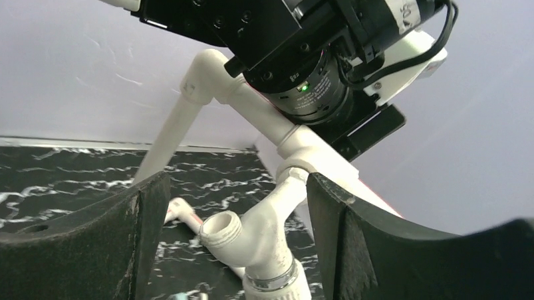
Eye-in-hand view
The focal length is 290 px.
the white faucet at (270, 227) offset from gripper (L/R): Right by 0.7 inches
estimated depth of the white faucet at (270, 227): 6.0 inches
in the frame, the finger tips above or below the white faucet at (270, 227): Above
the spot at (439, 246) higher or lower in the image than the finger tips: Lower
